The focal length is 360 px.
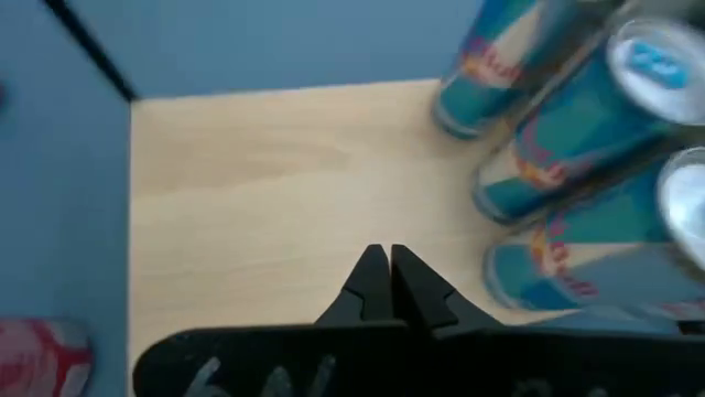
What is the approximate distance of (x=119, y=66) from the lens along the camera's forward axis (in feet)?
1.01

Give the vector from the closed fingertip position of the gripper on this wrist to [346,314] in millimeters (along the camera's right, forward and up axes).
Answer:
(-12, -46, -2)

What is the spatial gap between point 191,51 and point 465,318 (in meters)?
0.35

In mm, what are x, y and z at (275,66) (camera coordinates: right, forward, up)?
(-75, 333, 125)

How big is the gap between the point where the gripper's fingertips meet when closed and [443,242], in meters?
0.14

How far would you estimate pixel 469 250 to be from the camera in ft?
0.78

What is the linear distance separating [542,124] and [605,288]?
83 mm

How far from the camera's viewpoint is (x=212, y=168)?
23.9 centimetres

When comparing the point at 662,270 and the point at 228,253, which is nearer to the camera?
the point at 662,270

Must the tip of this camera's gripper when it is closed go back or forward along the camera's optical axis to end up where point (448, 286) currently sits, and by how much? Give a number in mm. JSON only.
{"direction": "back", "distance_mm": 33}

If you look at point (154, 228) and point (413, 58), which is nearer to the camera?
point (154, 228)

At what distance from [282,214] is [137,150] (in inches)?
4.21

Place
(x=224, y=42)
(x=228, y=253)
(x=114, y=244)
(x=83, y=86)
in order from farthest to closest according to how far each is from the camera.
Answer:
1. (x=224, y=42)
2. (x=83, y=86)
3. (x=114, y=244)
4. (x=228, y=253)

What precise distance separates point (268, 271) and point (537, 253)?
152 millimetres

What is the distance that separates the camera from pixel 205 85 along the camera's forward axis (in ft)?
1.03

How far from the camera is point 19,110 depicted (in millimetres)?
280

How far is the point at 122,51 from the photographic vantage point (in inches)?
12.39

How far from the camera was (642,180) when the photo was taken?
0.14m

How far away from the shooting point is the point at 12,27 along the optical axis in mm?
307

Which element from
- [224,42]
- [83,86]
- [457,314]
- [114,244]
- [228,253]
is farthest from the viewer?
[224,42]

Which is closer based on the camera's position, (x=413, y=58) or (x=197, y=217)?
(x=197, y=217)

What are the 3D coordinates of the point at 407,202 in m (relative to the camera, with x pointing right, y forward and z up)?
(0.035, 0.246, -0.001)

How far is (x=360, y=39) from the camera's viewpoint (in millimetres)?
359

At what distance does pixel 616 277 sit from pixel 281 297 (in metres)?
0.17

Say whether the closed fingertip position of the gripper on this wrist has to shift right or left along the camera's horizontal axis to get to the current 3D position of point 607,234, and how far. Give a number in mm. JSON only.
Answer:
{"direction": "right", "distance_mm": 96}

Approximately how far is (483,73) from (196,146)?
0.19 meters

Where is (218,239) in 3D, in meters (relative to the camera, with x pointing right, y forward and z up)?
(-0.086, 0.222, -0.024)
